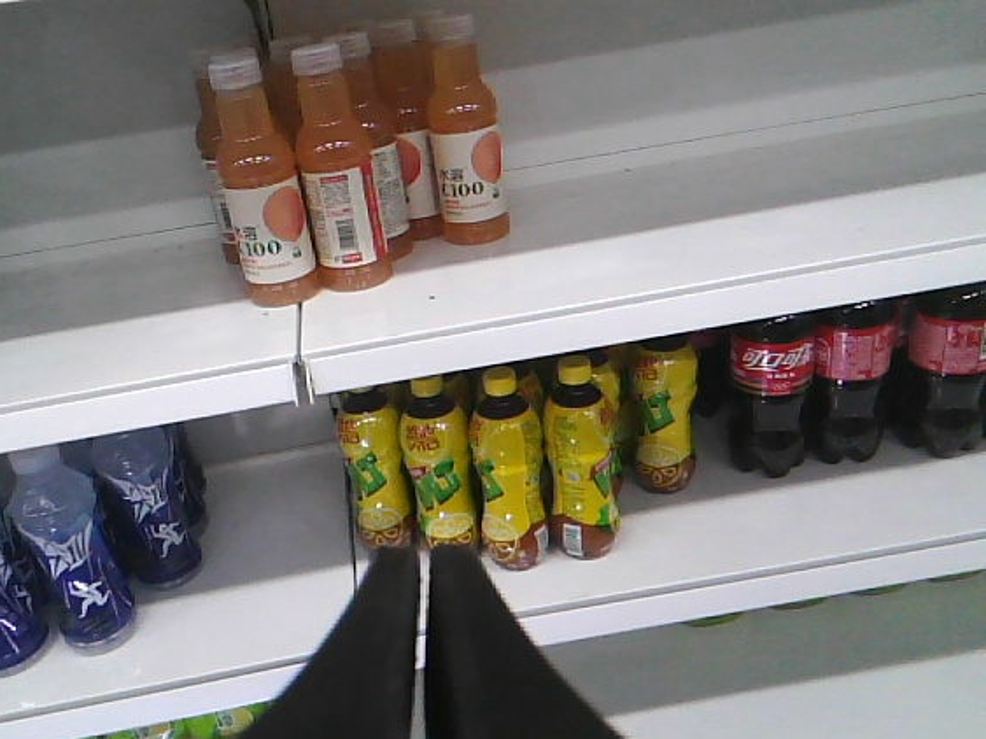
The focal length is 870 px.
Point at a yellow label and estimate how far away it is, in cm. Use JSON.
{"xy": [435, 445], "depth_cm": 80.5}
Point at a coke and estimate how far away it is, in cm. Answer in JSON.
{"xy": [773, 349], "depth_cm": 85.1}
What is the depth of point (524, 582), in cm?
83.6
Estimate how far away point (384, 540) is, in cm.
88.8
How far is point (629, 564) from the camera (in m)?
0.837
